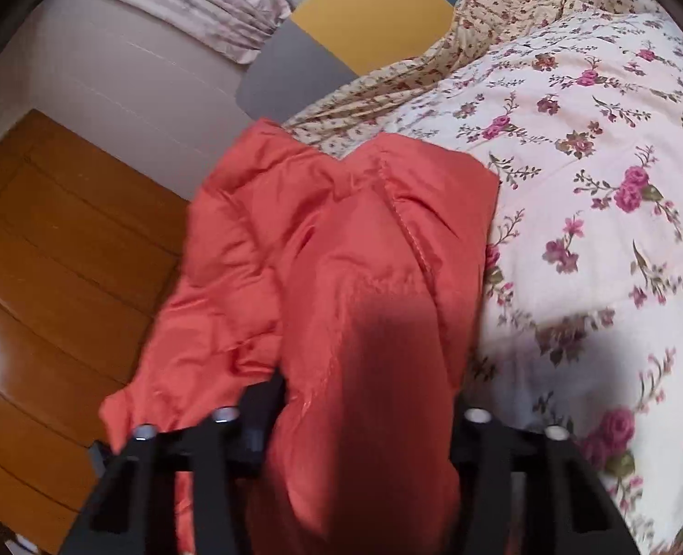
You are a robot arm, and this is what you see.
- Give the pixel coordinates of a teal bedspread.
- not visible
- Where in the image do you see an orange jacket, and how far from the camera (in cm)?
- (350, 270), 10 centimetres
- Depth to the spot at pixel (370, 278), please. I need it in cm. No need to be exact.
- 9 centimetres
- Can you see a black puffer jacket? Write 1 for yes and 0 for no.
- 0
